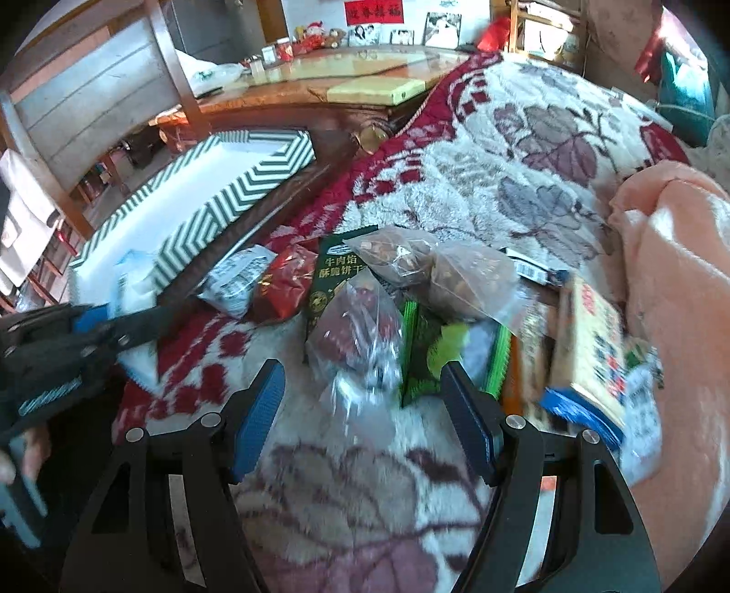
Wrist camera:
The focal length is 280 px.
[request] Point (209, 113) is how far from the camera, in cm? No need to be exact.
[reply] about 74 centimeters
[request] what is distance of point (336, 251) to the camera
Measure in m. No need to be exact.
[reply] about 0.19 meters
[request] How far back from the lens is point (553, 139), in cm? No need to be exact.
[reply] about 28 centimeters
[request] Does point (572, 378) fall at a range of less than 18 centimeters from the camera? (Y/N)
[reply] Y
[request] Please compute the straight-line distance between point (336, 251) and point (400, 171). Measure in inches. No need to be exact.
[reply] about 6 inches
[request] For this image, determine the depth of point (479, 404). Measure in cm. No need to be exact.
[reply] about 8 centimeters
